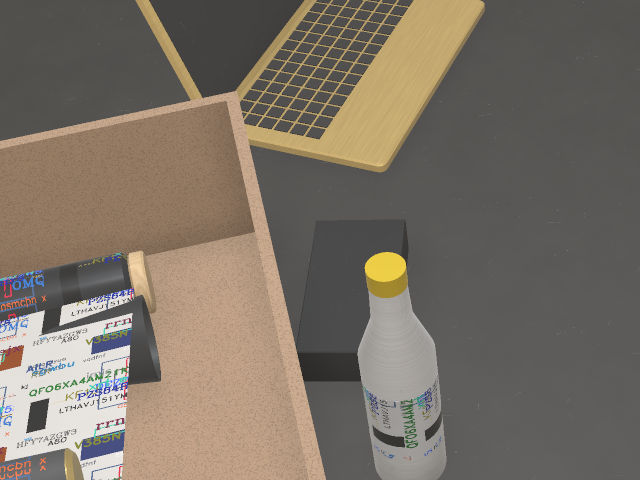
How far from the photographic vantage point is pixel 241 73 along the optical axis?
4.999ft

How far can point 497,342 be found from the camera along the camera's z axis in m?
1.235

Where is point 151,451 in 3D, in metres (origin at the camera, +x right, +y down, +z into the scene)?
(-0.145, 0.182, 1.192)

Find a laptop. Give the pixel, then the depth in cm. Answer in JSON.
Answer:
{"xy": [317, 67], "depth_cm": 154.1}

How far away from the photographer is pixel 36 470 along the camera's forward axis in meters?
0.979

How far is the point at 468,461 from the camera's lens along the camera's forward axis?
1.146 m

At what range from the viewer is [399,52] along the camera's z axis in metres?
1.542

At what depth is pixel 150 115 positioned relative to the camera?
1.257m

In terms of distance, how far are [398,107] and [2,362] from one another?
0.517 metres

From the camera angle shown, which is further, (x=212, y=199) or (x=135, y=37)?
(x=135, y=37)

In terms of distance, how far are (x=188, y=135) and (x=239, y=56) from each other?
0.877ft

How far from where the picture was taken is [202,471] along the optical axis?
116.9 cm

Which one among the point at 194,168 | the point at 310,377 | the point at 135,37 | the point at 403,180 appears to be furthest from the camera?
the point at 135,37

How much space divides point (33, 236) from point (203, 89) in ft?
0.856

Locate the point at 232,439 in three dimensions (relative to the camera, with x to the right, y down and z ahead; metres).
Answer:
(-0.075, 0.172, 1.190)

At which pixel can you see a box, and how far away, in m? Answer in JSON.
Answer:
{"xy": [341, 294], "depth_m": 1.246}

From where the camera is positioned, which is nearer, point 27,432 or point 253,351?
point 27,432

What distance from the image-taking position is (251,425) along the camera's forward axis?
3.932 feet

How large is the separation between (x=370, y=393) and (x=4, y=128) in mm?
673
